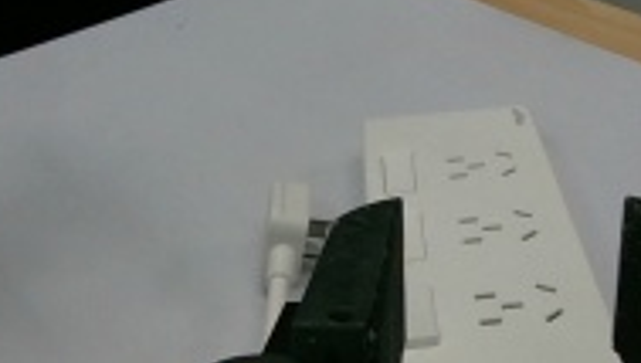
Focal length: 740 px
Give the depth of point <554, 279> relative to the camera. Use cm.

approx. 26.7 cm

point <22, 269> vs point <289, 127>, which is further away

point <289, 127>

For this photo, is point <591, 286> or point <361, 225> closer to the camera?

point <361, 225>

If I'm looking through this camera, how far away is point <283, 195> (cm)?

approx. 31.7 cm

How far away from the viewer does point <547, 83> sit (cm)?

approx. 42.6 cm

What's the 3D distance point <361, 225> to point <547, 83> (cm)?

approx. 35.8 cm

